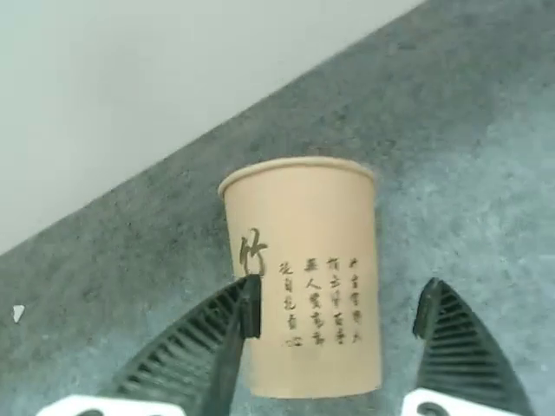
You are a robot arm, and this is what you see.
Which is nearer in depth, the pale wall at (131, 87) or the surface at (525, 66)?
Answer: the surface at (525, 66)
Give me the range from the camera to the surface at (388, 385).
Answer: 189 mm
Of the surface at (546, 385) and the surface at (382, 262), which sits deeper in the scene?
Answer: the surface at (382, 262)
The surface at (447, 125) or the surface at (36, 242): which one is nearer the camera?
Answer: the surface at (447, 125)
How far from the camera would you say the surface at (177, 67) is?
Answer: 246 mm
